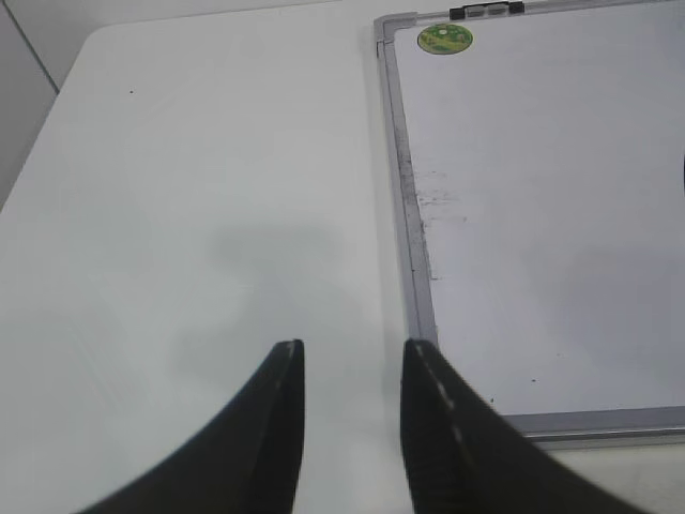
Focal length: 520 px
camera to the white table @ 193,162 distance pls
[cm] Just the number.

48.0

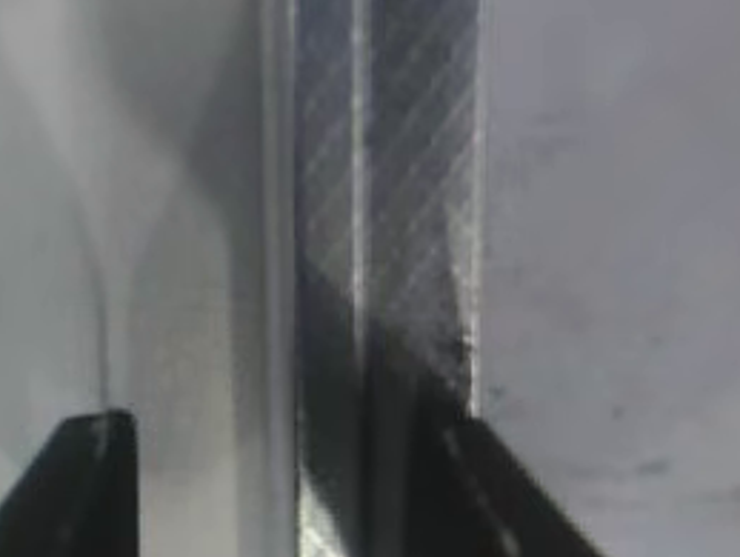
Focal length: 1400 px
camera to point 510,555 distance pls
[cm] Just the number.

9.5

